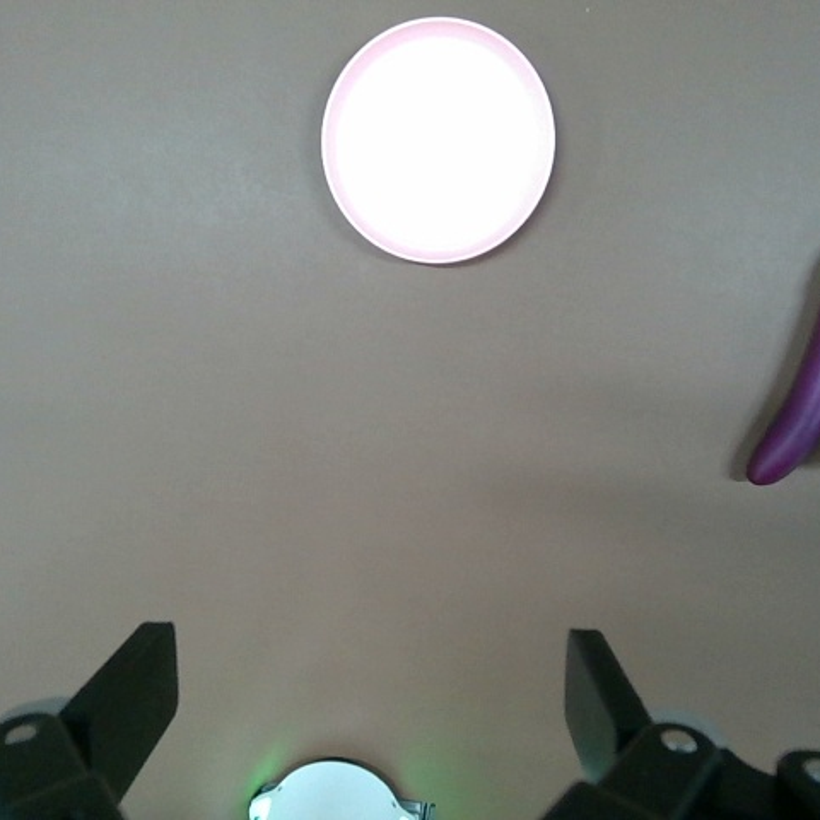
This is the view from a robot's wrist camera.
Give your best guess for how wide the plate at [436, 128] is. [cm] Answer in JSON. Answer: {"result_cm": 19.8}
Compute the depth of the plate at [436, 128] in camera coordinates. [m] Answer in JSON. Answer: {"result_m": 0.571}
